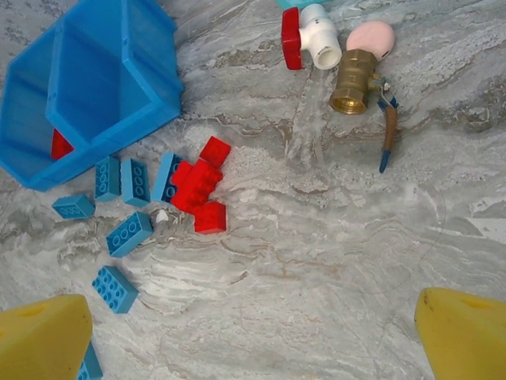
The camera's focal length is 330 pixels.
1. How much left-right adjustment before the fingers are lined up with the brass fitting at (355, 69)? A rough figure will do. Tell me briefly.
That's 10 cm right.
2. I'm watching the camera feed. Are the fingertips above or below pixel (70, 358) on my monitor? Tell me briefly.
The fingertips appear above pixel (70, 358) in the picture.
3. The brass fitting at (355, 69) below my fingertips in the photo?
No.
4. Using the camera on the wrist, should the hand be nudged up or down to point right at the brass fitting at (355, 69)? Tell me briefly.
I'd say up.
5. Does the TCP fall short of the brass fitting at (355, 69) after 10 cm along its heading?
Yes
